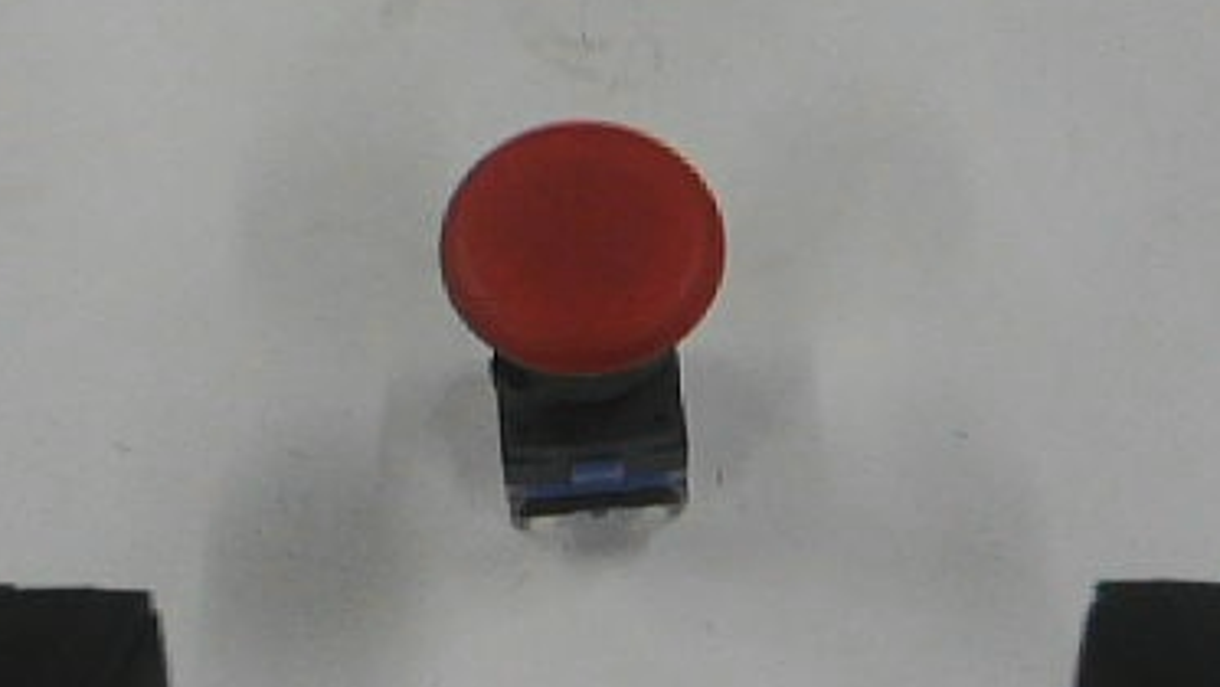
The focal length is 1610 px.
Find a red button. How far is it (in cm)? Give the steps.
Location: (580, 240)
Opposite edges: (443, 248), (724, 248)
Apparent span = 724 − 443 = 281 px
Actual span ≈ 3.6 cm
Distance from the camera = focal length × actual span ÷ apparent span = 1610 × 3.6 ÷ 281 = 20.6 cm
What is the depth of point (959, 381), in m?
0.29
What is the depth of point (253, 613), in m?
0.27
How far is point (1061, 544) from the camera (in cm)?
27.3
